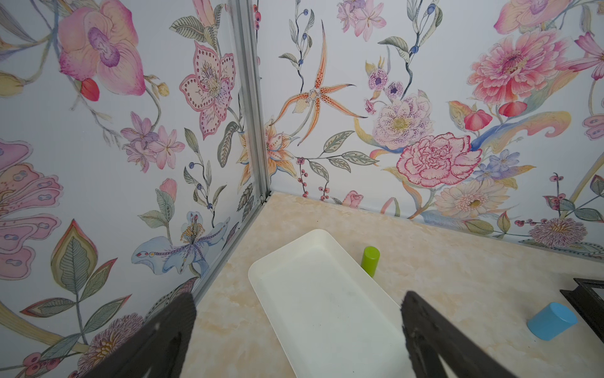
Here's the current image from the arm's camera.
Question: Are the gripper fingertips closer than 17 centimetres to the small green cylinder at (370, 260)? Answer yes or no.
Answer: No

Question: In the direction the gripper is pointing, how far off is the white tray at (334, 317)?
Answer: Roughly 0.169 metres

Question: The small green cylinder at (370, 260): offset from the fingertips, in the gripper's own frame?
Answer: Right 0.134 metres, then down 0.213 metres, then forward 0.233 metres

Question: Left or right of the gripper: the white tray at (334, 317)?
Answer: Right

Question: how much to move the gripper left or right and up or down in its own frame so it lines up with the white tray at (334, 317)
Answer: Right 0.062 metres, then down 0.272 metres

